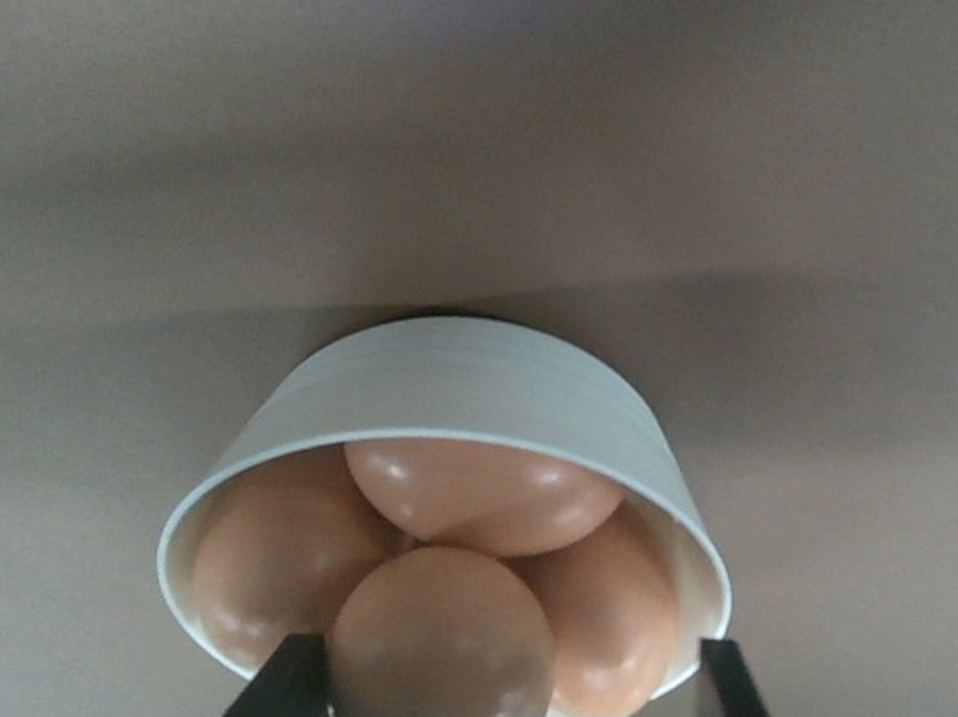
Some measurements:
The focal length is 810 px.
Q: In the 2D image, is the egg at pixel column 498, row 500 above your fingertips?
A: Yes
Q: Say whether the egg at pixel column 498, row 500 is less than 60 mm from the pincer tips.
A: Yes
